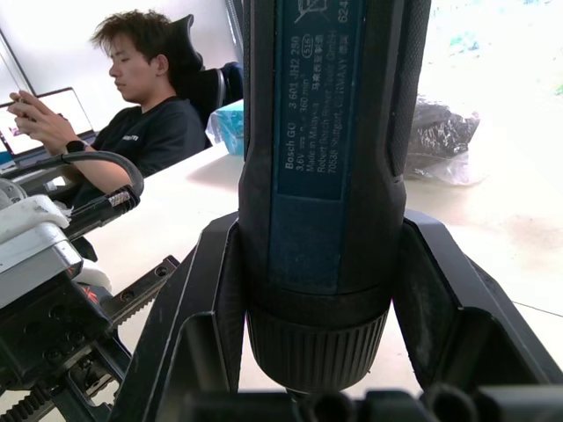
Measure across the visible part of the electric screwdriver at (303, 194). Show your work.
Actual size ≈ 3.4 cm
Edge pixels: (239, 193), (404, 197)
Size in the image = sqrt((404 - 239)^2 + (197 - 193)^2) = 165 px
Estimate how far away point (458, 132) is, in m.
0.375
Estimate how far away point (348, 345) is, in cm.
7.8
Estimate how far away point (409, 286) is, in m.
0.074
